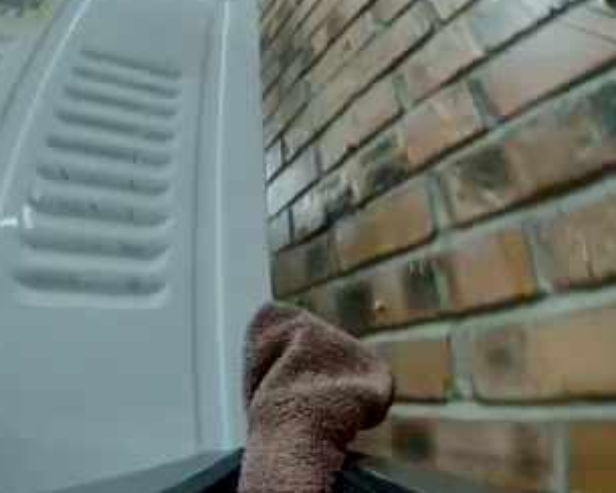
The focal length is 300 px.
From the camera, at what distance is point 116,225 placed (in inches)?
3.88

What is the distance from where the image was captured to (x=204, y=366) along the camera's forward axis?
0.328 feet

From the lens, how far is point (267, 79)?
50.6 centimetres

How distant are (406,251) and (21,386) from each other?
248 millimetres

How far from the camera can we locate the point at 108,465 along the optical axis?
6.7 centimetres

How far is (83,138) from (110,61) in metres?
0.049

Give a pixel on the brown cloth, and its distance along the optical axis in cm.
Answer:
[289,461], 7.6 cm

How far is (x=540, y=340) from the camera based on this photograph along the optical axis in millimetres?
152

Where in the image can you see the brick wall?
(602,158)

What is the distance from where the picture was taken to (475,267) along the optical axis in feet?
0.640

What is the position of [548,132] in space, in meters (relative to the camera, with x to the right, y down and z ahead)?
(0.150, -0.076, 0.165)

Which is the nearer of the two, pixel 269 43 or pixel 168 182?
pixel 168 182

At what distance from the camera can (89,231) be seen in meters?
0.092

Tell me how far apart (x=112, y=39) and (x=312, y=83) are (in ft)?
0.994

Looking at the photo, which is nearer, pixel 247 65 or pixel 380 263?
pixel 247 65

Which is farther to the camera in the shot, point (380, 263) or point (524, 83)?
point (380, 263)

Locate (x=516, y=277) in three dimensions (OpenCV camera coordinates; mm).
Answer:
(130, 15, 172)

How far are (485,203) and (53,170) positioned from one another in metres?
0.236

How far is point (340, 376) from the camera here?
0.328 ft
